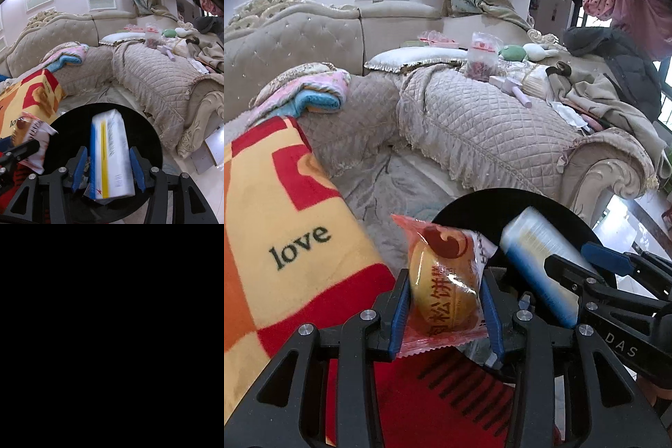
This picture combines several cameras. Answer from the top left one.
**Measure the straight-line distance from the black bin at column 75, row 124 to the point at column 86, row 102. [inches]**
Around 33.1 in.

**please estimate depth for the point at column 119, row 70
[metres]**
Estimated at 0.981 m.

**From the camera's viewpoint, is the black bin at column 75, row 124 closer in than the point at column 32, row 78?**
yes

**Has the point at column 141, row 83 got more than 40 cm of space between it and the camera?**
yes

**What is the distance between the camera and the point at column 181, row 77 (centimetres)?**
Roughly 44.2 cm from the viewpoint.

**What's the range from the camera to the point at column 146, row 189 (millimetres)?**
About 59 mm.

